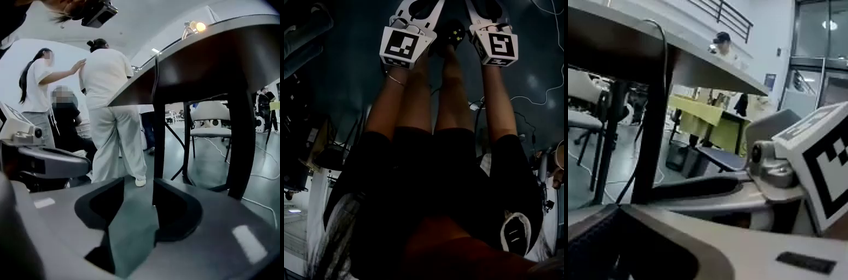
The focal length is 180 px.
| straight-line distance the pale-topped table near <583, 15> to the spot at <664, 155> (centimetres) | 208 |
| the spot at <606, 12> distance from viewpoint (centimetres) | 15 |
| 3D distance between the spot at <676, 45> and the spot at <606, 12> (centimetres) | 11 |
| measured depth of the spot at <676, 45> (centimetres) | 23 |
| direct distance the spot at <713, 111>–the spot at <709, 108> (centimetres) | 5 |
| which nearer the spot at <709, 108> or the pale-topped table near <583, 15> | pale-topped table near <583, 15> |
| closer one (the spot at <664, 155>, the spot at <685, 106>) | spot at <685, 106> |
